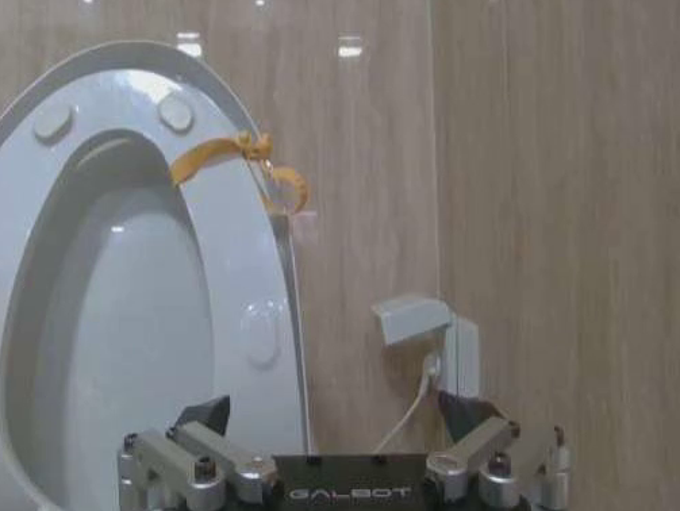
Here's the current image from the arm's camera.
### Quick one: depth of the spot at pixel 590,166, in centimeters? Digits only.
42

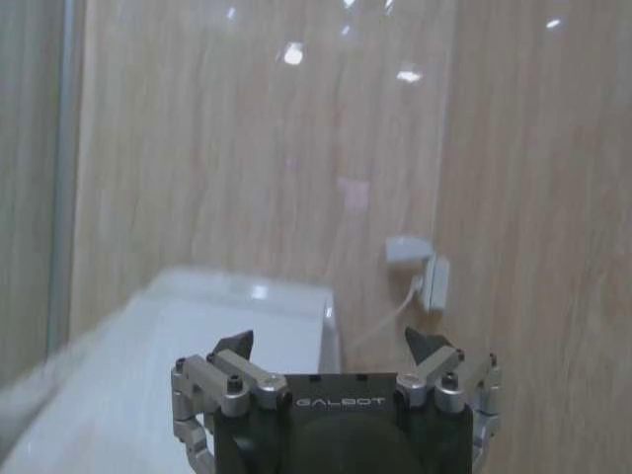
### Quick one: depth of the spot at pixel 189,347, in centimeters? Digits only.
55

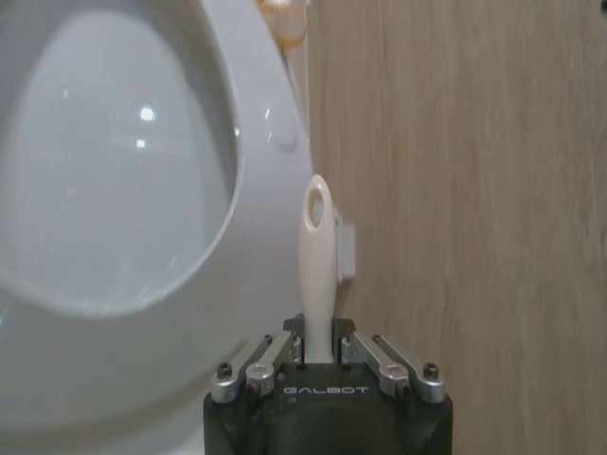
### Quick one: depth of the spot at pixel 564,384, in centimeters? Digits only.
35

